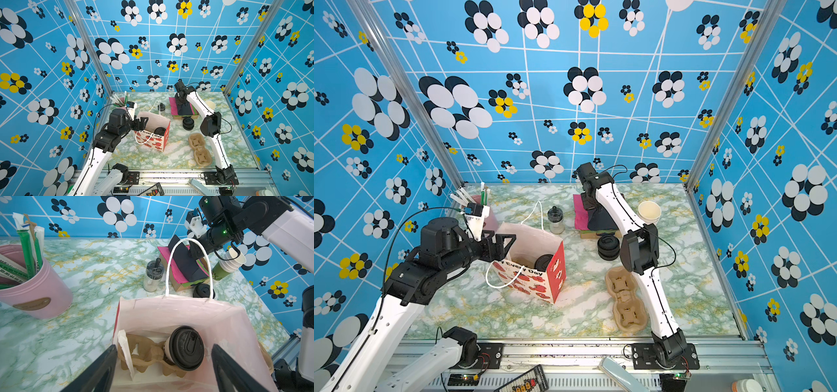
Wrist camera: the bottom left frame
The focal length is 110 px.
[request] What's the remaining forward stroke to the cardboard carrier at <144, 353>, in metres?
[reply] The cardboard carrier at <144, 353>: 0.141 m.
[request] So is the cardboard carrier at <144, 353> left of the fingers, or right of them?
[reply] Left, as far as I can tell.
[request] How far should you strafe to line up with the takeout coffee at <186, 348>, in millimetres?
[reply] About 53 mm right.
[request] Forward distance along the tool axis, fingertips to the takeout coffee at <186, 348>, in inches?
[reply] Estimated 3.9 in.
